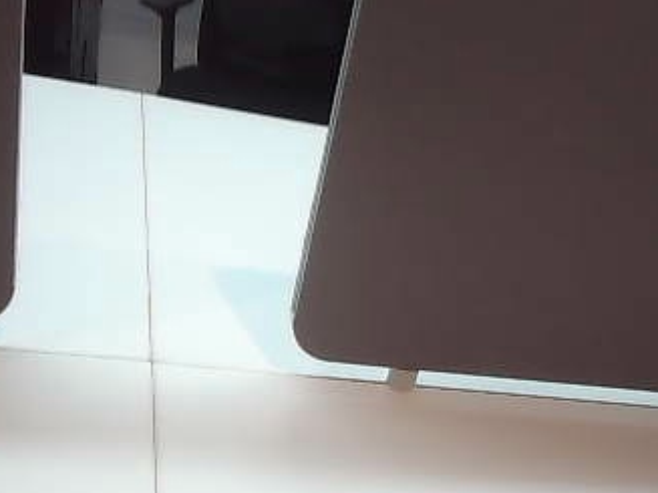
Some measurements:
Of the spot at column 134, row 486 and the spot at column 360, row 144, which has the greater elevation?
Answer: spot at column 360, row 144
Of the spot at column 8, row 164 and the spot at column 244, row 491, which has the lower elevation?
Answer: spot at column 244, row 491
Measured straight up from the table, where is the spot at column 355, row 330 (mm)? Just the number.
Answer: 54
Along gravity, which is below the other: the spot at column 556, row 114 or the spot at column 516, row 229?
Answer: spot at column 516, row 229
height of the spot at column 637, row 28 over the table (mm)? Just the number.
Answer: 300
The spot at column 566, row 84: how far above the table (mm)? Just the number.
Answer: 258
